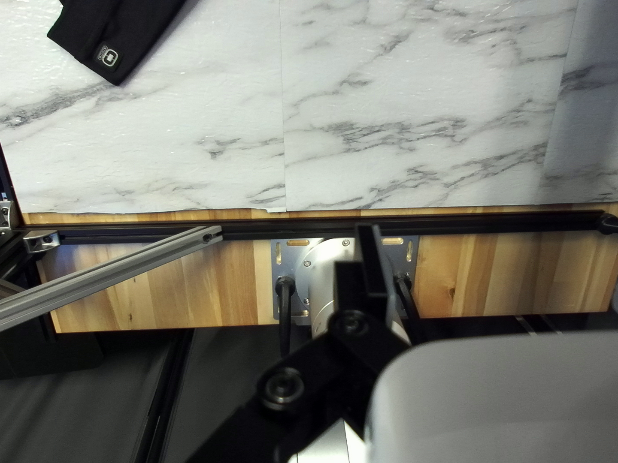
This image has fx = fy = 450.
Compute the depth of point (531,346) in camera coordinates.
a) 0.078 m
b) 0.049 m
a) 0.078 m

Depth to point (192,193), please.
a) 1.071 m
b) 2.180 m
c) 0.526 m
c) 0.526 m

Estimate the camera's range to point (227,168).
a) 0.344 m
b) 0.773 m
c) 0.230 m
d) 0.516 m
d) 0.516 m

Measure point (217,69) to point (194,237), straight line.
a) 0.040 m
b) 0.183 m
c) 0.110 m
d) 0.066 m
b) 0.183 m

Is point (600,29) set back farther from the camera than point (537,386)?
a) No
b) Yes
b) Yes

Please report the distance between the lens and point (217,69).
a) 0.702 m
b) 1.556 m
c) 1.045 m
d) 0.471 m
d) 0.471 m

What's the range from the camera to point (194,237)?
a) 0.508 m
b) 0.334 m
a) 0.508 m

